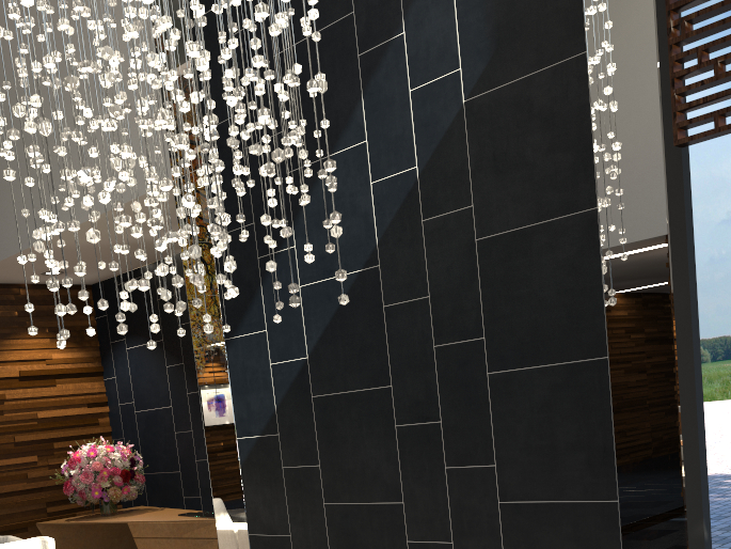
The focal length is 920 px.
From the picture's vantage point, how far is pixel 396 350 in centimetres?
438

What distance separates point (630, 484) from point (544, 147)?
1.35 metres

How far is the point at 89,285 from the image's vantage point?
8642mm

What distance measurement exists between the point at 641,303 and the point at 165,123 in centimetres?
182

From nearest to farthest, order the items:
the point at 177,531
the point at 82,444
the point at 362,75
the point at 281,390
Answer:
the point at 362,75
the point at 281,390
the point at 177,531
the point at 82,444

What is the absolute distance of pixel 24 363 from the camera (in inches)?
316

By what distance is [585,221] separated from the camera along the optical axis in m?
3.75

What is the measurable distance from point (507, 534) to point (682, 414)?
0.96 m

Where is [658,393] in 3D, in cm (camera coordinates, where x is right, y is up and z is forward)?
(109, -44, 349)

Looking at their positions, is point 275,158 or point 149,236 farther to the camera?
point 149,236

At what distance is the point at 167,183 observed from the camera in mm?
3112

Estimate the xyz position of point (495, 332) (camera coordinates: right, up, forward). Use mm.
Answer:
(550, -245, 4006)

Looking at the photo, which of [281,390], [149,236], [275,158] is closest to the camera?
[275,158]

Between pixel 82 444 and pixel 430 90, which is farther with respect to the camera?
pixel 82 444

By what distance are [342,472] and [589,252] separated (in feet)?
5.48

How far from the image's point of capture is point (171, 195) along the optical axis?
233 inches

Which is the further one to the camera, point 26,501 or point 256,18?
point 26,501

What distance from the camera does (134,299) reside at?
817 cm

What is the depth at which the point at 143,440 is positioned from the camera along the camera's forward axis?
8.11 meters

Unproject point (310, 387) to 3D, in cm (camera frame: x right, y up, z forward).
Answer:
(-28, -56, 477)

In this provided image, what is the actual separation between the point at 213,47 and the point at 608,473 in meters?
3.12

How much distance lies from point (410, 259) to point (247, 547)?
6.47 ft

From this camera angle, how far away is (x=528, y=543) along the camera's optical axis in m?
3.83
